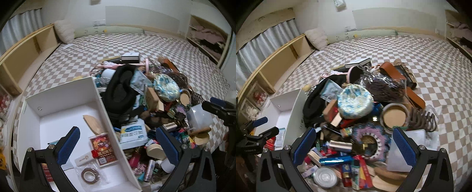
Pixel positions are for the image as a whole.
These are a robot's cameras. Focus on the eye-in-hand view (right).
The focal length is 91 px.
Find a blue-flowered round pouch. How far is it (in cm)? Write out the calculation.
Pixel: (355, 103)
Endpoints: (337, 102), (373, 99)
Apparent size = √((373 − 337)² + (102 − 99)²) = 36 px
Physical size ≈ 9.1 cm
Distance = focal length × physical size / apparent size = 91 × 9.1 / 36 = 23.0 cm
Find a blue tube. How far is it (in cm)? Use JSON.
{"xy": [336, 160], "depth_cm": 17.9}
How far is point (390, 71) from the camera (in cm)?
29.1
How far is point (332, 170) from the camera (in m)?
0.174
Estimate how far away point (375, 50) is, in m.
0.615
